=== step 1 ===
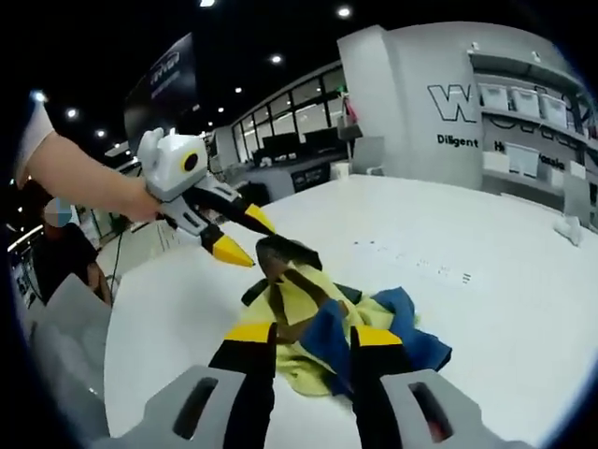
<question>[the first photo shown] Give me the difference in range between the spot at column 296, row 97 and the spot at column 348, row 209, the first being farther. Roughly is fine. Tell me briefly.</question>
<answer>Roughly 3.15 meters.</answer>
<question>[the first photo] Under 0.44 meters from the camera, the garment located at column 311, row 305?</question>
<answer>yes</answer>
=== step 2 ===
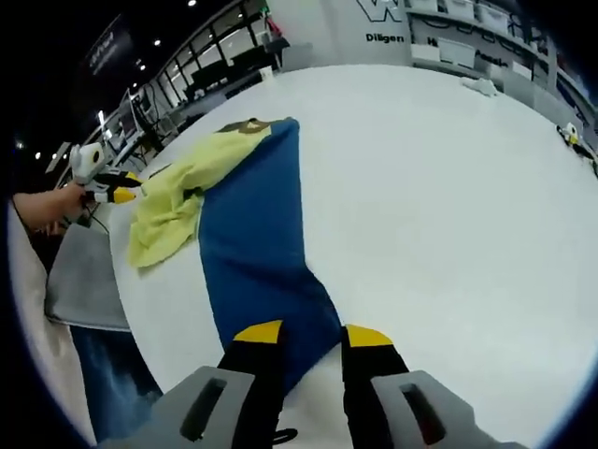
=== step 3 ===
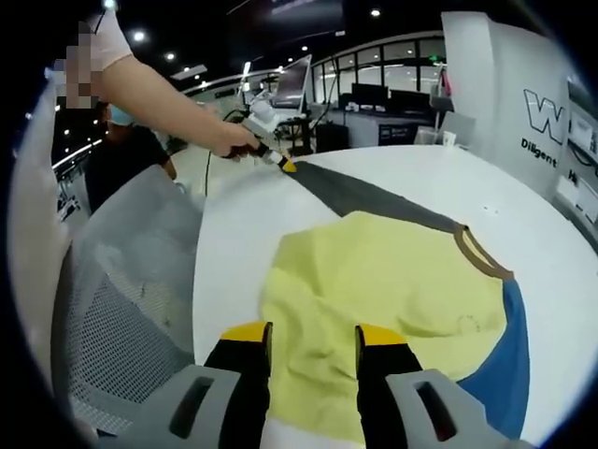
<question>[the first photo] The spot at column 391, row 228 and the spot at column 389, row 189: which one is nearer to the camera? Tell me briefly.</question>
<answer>Going with the spot at column 391, row 228.</answer>
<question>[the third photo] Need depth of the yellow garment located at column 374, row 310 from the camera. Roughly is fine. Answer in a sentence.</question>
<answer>I'd say 0.20 meters.</answer>
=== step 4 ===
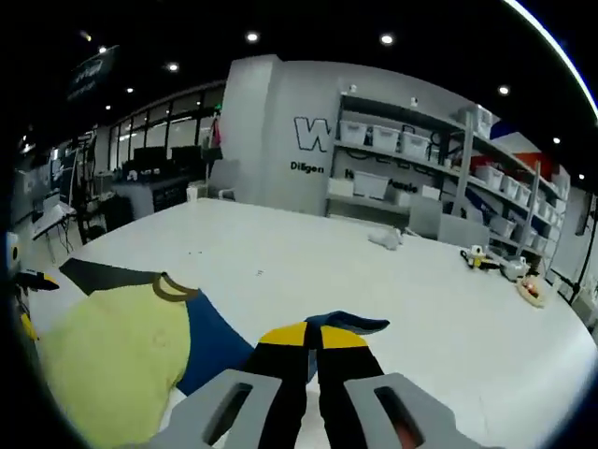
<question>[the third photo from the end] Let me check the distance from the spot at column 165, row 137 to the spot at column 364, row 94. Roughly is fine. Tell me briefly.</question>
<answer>About 4.98 meters, straight-line.</answer>
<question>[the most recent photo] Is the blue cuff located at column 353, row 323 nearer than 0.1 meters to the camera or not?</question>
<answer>no</answer>
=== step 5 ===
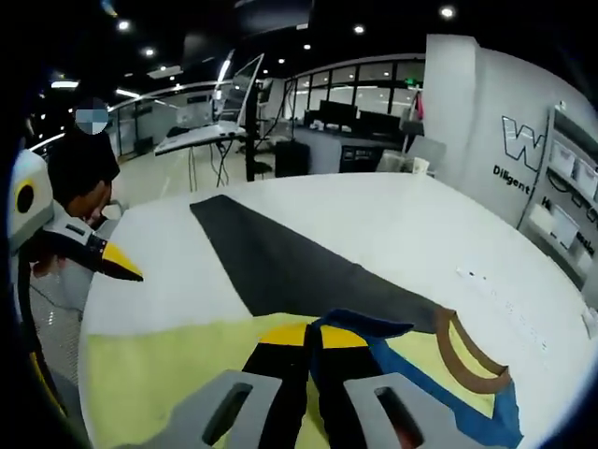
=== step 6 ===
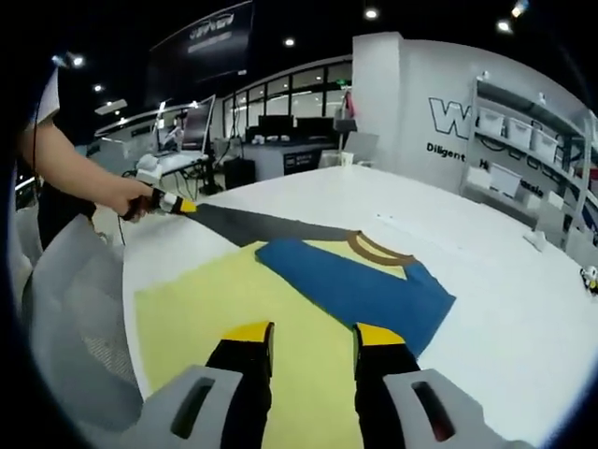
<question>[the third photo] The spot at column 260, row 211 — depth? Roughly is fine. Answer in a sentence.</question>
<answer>That's 0.37 meters.</answer>
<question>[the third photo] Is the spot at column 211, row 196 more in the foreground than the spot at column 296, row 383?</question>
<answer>no</answer>
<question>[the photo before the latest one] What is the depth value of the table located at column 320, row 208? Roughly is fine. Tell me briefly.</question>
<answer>About 0.39 meters.</answer>
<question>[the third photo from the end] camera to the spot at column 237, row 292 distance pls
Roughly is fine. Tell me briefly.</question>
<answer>About 0.40 meters from the camera.</answer>
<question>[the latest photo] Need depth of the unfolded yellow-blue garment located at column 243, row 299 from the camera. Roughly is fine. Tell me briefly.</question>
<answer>Looks like 0.25 meters.</answer>
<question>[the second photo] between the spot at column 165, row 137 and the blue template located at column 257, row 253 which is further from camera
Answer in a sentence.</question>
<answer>The spot at column 165, row 137 is the more distant one.</answer>
